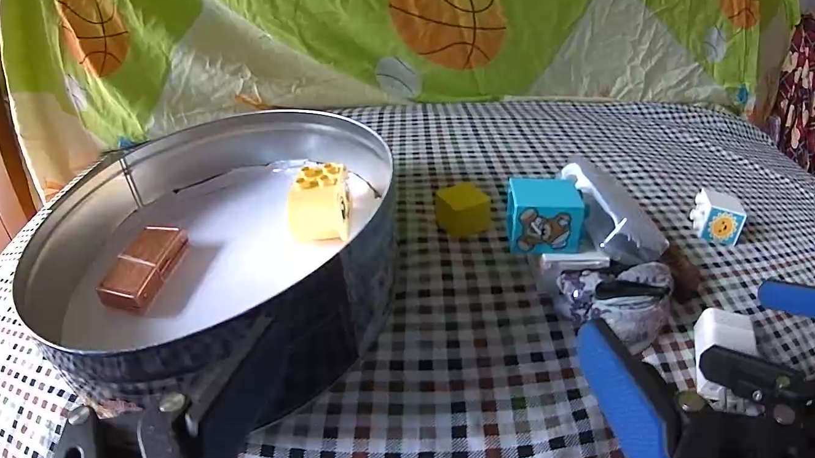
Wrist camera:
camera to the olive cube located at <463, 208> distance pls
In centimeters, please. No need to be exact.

Looks like 25 centimeters.

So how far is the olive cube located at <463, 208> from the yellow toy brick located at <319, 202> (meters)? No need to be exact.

Just about 0.09 meters.

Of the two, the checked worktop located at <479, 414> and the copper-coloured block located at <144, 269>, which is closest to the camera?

The checked worktop, it seems.

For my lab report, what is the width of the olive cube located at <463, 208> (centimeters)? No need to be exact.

Looks like 4 centimeters.

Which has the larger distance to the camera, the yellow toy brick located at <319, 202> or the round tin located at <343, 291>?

The yellow toy brick.

